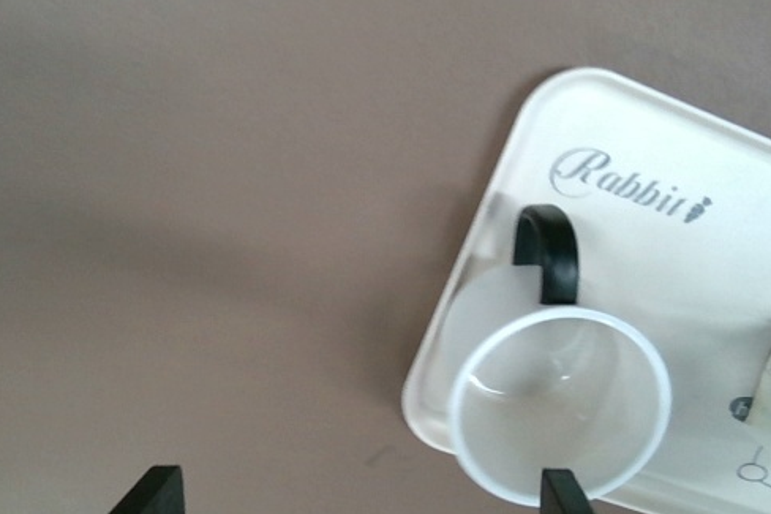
Operator: To centre the black handle in a zoomed-in view, which direction should the view window pan, left or right?
Robot: Right
Operator: Nudging the black handle sideways with fingers on its left side in the camera's view: toward the gripper or away from the gripper?
Robot: Away from the gripper
Operator: If this photo were rotated 90 degrees clockwise, would the cup end up nearer the bottom or top?
Robot: Bottom
Operator: In a 1x2 grid whose cells are indexed by increasing x, which cell contains the cup, column 0 or column 1?
Robot: Column 1
